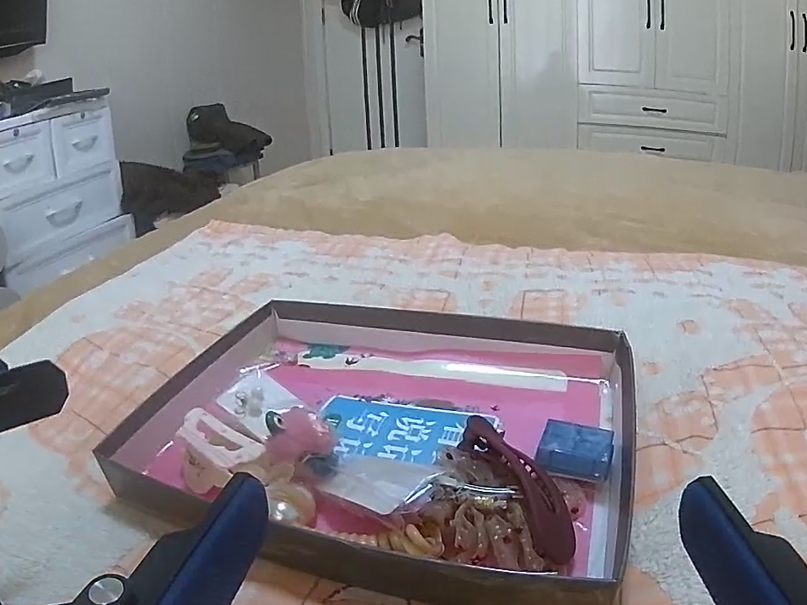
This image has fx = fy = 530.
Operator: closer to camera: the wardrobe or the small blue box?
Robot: the small blue box
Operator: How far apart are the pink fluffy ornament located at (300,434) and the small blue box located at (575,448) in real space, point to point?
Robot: 148 millimeters
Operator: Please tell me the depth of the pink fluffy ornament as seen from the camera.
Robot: 266 millimeters
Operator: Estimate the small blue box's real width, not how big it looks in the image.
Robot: 42 millimeters
